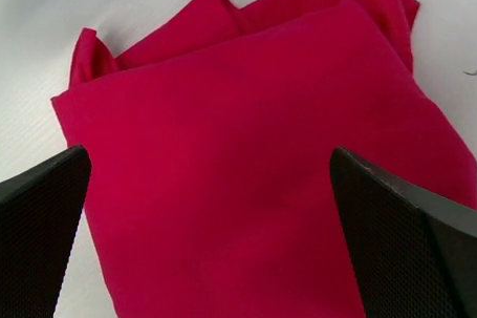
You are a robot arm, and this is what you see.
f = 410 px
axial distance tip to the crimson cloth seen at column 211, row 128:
68 mm
